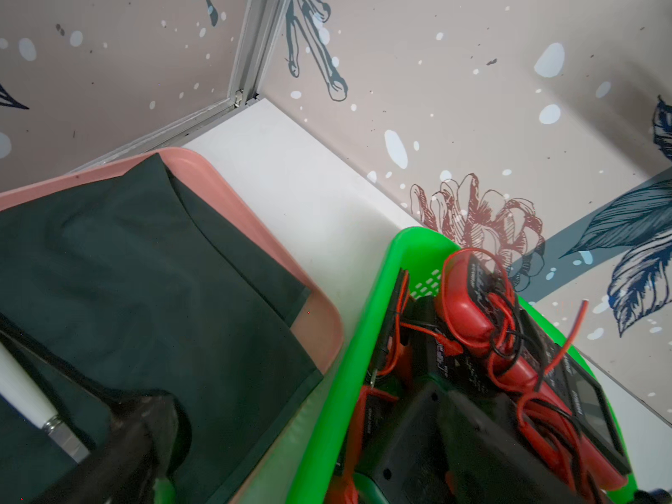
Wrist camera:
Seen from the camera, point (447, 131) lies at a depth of 45 centimeters.
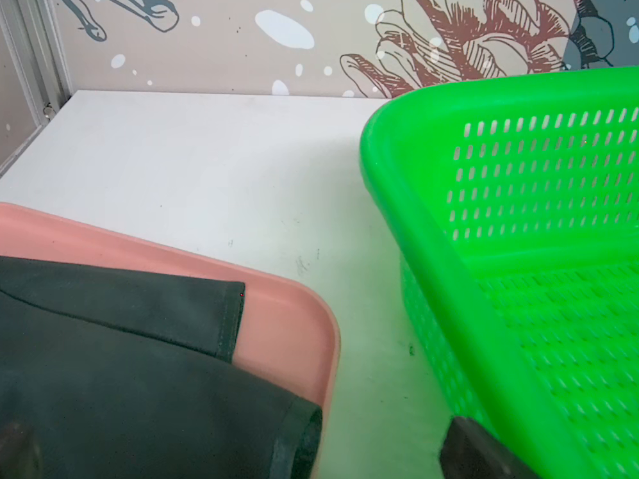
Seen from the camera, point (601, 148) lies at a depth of 27 centimeters.
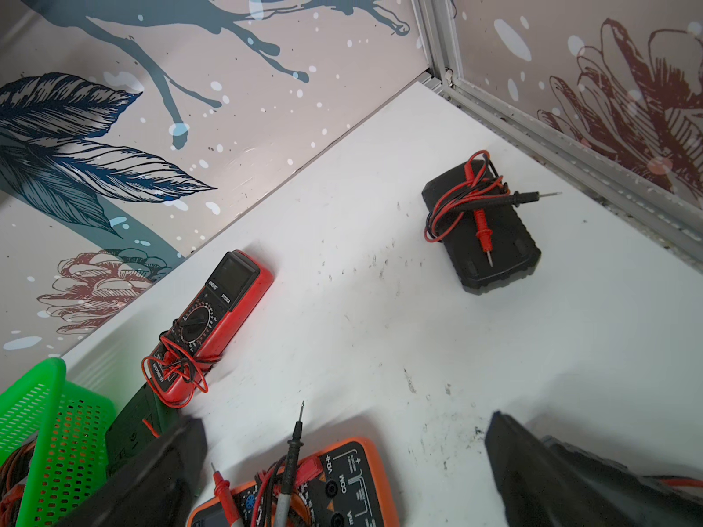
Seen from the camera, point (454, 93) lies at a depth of 45 centimeters.
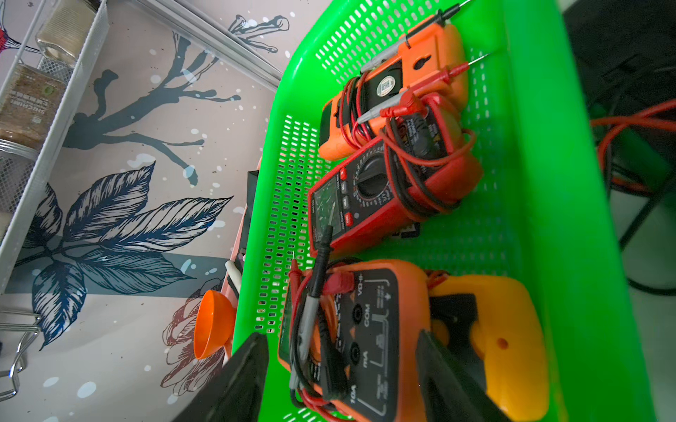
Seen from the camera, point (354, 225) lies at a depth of 21 centimeters.
